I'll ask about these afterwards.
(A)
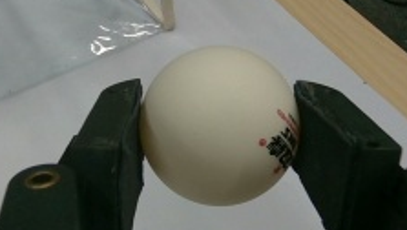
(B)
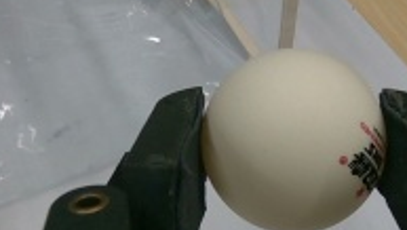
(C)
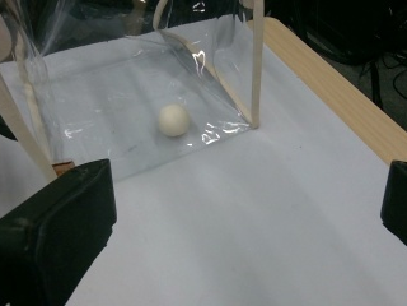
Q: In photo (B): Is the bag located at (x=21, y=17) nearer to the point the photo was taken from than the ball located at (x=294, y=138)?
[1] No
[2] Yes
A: [1] No
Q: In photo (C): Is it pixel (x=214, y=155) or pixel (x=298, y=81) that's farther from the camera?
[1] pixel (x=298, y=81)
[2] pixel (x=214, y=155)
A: [1] pixel (x=298, y=81)
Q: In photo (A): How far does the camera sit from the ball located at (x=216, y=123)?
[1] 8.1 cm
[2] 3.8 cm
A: [1] 8.1 cm
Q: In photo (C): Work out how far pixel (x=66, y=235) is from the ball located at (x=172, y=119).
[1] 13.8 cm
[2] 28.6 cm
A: [2] 28.6 cm
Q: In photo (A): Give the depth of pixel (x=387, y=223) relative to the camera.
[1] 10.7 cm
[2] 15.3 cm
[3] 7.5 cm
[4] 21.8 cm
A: [3] 7.5 cm
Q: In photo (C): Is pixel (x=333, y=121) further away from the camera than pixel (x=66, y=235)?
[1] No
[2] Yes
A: [2] Yes
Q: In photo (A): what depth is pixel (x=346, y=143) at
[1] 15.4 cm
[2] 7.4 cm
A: [2] 7.4 cm
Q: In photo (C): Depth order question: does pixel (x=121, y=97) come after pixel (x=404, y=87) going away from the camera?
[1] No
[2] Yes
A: [1] No
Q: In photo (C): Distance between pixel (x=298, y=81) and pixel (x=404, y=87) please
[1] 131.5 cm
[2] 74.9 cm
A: [1] 131.5 cm
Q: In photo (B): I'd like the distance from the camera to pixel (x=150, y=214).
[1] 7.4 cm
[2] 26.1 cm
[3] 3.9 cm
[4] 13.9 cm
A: [1] 7.4 cm
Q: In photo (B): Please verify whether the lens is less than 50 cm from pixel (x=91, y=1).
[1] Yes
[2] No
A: [1] Yes
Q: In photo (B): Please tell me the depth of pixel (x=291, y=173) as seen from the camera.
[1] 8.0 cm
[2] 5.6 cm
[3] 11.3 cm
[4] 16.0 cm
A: [1] 8.0 cm
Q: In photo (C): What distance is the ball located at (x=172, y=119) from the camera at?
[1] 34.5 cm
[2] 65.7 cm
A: [1] 34.5 cm
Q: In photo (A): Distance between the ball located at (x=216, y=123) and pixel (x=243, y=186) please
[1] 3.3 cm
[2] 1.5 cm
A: [2] 1.5 cm
